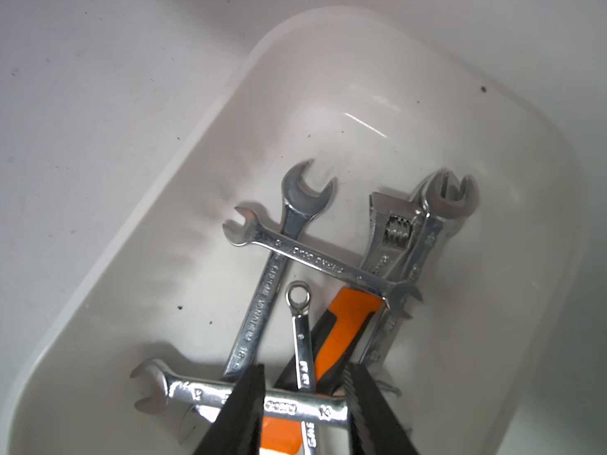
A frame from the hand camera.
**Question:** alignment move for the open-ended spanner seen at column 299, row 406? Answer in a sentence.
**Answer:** To aim the arm at the open-ended spanner seen at column 299, row 406, jog it 0.1 cm to the left and 5.9 cm down.

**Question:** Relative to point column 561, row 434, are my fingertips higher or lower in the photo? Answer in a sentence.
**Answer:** In the photo, the fingertips appear higher than point column 561, row 434.

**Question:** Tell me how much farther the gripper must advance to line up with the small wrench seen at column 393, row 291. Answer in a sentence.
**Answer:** Only counting the approach direction, the small wrench seen at column 393, row 291 is forward of the fingertip plane by 6.2 cm.

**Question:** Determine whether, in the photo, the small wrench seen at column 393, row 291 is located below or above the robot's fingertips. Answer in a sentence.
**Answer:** In the photo, the small wrench seen at column 393, row 291 is above the robot's fingertips.

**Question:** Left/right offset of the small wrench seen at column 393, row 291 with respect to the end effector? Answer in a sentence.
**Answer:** In the left-right direction, the small wrench seen at column 393, row 291 is displaced from the claw by 5.2 cm to the right.

